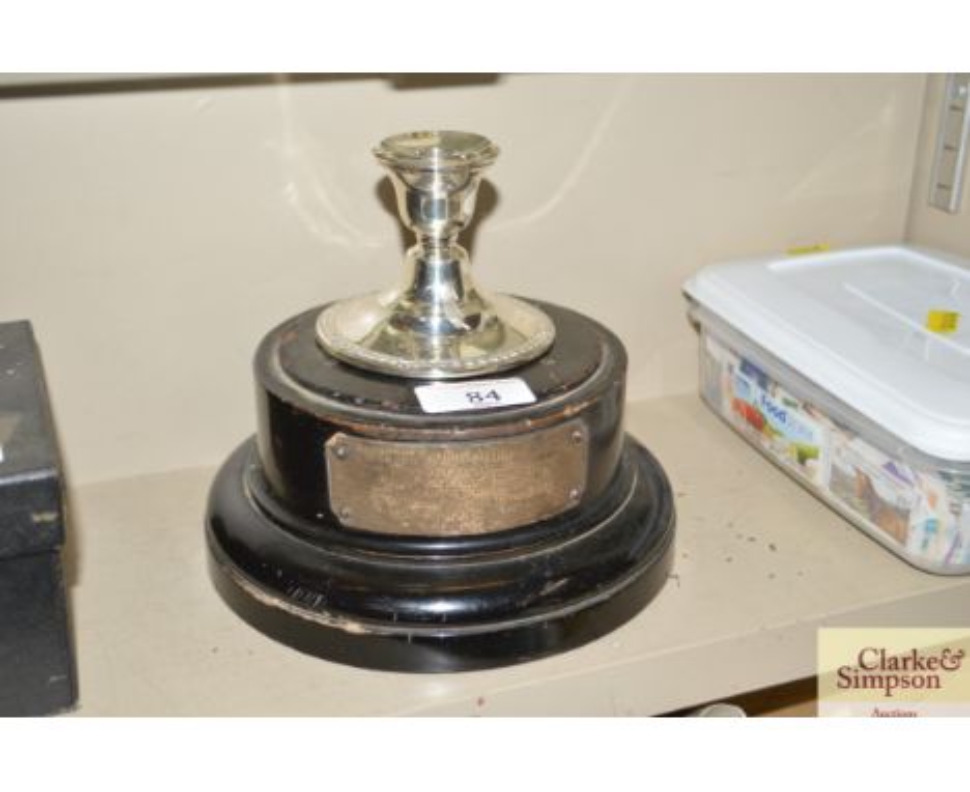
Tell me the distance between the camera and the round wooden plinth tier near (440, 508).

0.628 m

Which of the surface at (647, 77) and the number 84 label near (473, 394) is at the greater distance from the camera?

The surface at (647, 77)

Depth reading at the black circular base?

0.629 m

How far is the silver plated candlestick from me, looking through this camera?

0.673 m

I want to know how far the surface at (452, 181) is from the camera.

0.658 m

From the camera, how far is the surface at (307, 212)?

0.738 m

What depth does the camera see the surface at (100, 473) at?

0.760 m

